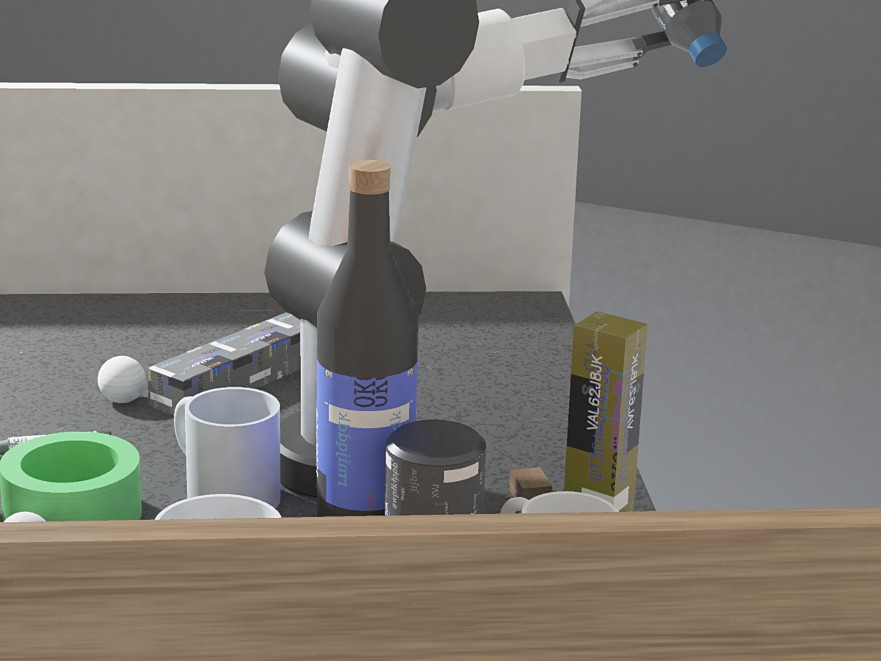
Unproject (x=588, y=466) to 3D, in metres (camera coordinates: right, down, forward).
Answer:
(0.116, 0.106, 1.362)

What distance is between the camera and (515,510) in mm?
1296

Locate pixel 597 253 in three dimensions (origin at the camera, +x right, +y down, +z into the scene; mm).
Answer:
(366, -179, 4075)

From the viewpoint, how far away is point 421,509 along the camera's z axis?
1266 mm

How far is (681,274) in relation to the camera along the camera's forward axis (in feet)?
12.988

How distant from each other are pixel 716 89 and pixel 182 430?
2968mm

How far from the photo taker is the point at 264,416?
55.99 inches

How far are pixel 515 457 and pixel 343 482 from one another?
0.234 m

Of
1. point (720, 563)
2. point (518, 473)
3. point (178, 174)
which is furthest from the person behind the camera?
point (178, 174)

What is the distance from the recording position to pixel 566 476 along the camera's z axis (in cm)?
137.7

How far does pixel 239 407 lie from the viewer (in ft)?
4.689

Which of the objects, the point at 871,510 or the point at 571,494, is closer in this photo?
the point at 871,510

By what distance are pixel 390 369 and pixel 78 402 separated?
0.425 metres

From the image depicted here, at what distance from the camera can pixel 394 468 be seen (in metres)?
1.270

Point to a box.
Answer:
(228, 363)

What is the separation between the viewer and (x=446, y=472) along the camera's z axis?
1.255 meters

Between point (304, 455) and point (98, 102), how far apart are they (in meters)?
0.549

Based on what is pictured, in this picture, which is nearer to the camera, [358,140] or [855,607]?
[855,607]
